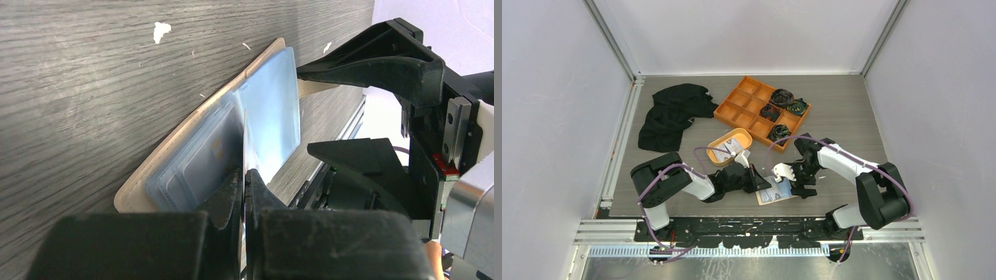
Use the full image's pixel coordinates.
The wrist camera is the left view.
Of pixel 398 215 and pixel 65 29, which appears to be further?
pixel 65 29

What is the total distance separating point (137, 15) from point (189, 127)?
0.169ft

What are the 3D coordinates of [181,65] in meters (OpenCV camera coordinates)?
(-0.030, -0.035, 0.116)

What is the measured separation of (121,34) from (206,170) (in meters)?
0.07

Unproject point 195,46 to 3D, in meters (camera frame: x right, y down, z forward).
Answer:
(-0.025, -0.046, 0.121)

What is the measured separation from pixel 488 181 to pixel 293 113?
0.412ft

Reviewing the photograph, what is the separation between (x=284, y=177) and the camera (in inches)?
9.98

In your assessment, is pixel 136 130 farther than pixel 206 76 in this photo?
No

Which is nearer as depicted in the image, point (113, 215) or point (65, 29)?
point (113, 215)

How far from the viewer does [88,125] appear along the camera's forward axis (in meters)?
0.09

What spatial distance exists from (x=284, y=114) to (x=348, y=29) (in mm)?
243

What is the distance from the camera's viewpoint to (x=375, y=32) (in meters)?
0.18

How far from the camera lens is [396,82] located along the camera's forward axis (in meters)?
0.14

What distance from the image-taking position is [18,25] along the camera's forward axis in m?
0.07

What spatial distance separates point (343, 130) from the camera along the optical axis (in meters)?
0.46

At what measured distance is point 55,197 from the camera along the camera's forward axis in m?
0.08

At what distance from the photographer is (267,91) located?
0.17 meters

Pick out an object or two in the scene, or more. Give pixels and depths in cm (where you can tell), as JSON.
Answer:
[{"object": "white card", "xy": [245, 137], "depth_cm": 14.8}, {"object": "clear blue sleeve", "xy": [274, 105]}]
